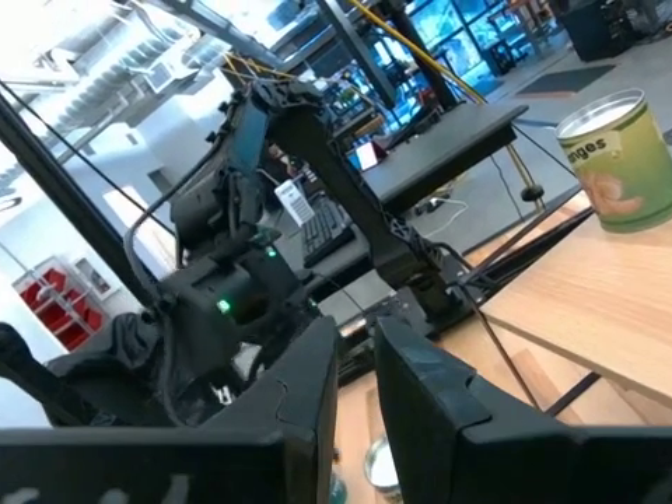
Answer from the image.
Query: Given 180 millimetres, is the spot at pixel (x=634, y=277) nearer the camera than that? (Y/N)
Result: N
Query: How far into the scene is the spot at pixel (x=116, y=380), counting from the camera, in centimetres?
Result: Roughly 170.9 centimetres.
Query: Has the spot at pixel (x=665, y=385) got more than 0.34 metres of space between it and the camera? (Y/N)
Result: N
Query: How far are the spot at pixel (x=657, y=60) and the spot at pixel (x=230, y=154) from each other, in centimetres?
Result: That's roughly 441.0 centimetres.
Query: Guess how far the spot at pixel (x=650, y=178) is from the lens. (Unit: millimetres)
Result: I'd estimate 371 millimetres.
